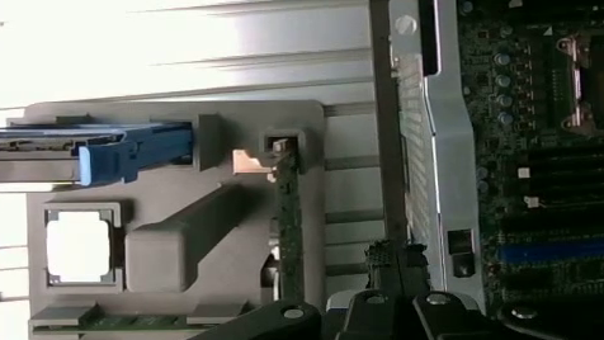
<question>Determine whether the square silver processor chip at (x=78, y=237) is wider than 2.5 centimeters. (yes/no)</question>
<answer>yes</answer>
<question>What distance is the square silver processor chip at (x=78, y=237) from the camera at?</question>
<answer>35.0 centimeters</answer>
